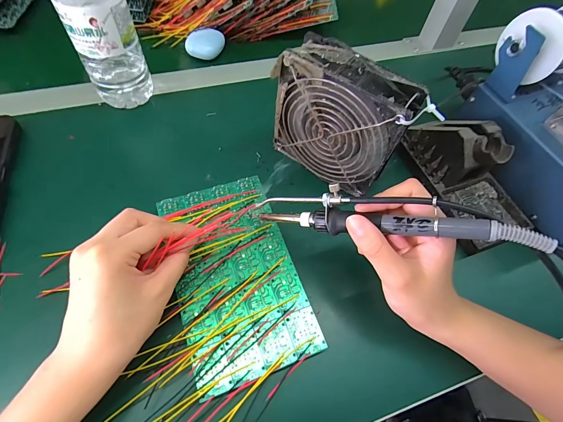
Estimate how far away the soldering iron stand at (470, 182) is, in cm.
31.2
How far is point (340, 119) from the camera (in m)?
0.271
